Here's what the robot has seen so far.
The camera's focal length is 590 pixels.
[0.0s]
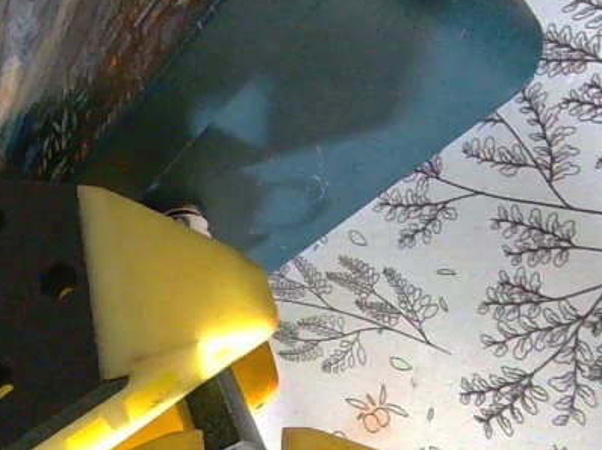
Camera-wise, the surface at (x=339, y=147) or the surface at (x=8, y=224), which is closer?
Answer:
The surface at (x=8, y=224)
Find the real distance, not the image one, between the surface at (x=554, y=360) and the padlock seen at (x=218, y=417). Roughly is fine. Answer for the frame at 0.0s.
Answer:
3 inches
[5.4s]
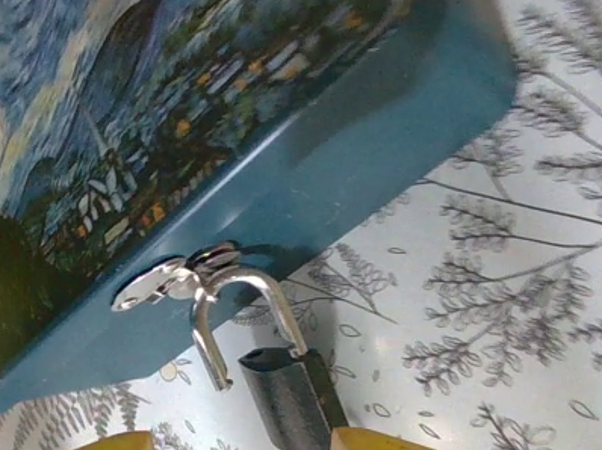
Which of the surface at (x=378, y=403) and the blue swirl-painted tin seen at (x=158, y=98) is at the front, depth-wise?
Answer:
The blue swirl-painted tin seen at (x=158, y=98)
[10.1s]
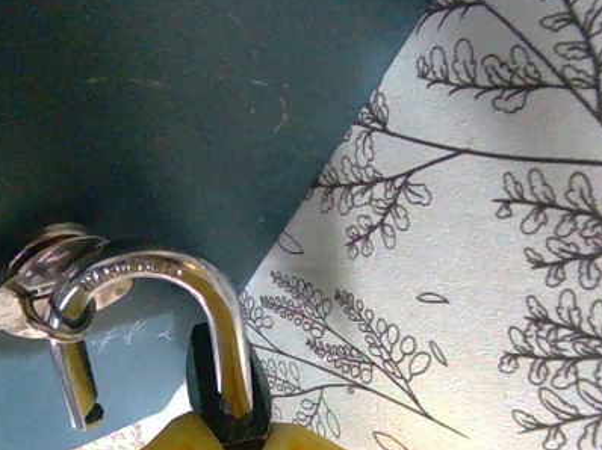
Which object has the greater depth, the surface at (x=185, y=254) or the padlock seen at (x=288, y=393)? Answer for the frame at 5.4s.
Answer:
The padlock seen at (x=288, y=393)
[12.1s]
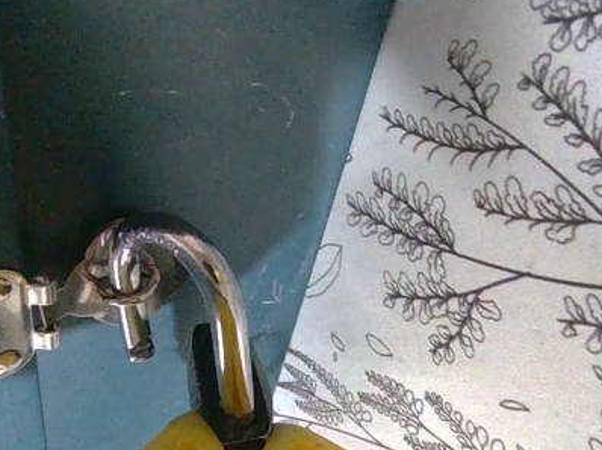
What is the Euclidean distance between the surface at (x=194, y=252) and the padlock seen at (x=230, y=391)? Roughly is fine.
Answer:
1 inch
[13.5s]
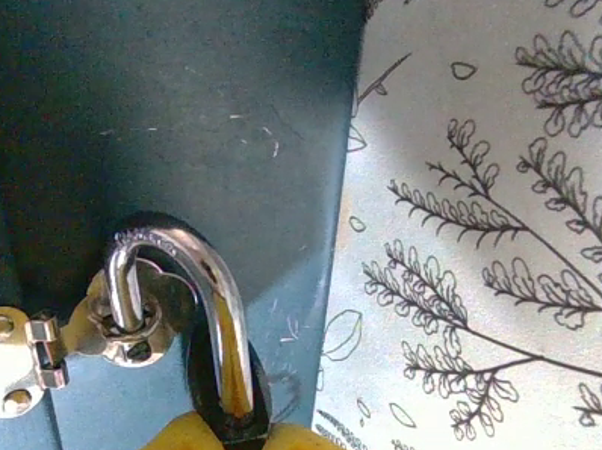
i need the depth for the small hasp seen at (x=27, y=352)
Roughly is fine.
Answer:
3 inches
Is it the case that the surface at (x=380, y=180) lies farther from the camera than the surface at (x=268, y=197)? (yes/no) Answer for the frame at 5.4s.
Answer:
Yes
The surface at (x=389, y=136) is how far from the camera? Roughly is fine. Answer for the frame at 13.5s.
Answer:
4 inches
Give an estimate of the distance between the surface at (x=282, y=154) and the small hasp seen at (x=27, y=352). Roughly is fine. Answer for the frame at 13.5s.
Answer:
2 inches
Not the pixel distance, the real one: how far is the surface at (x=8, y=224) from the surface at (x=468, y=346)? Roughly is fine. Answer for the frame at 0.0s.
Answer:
4 inches
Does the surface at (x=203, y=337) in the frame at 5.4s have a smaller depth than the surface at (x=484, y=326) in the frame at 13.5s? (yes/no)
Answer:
No
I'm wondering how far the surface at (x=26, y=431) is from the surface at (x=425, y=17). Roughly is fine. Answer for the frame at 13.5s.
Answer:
4 inches
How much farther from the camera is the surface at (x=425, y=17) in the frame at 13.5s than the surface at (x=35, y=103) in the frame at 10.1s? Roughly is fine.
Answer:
1 inch
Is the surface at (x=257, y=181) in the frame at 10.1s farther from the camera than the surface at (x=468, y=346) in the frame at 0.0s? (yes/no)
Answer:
No
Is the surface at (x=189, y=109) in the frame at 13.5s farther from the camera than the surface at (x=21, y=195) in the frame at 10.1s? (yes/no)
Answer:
Yes
